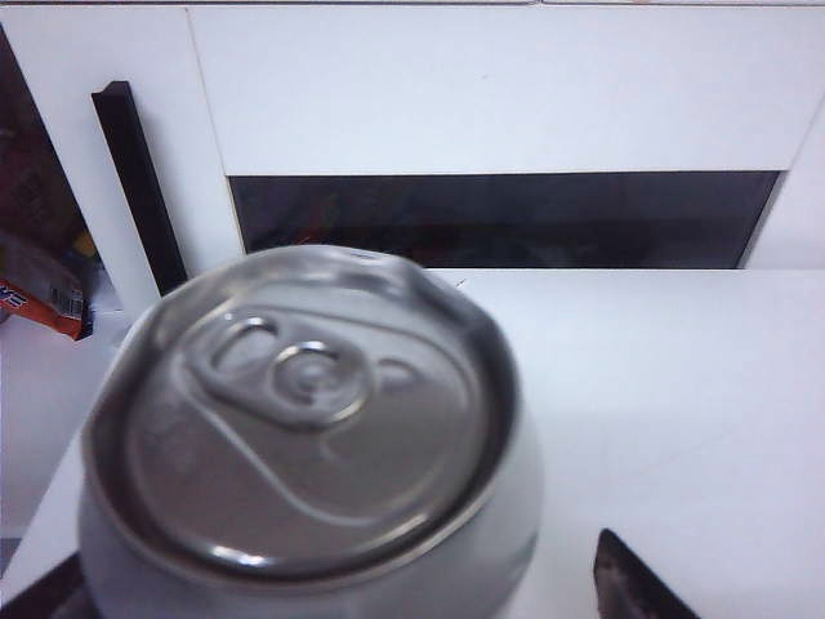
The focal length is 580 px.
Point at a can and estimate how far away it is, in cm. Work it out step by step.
Location: (311, 427)
Edges: (84, 432), (535, 432)
Apparent span = 535 − 84 = 451 px
Actual span ≈ 15.8 cm
Depth = focal length × actual span / apparent span = 580 × 15.8 / 451 = 20.3 cm
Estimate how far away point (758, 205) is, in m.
0.29
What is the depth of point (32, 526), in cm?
17.9
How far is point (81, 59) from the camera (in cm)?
22.8
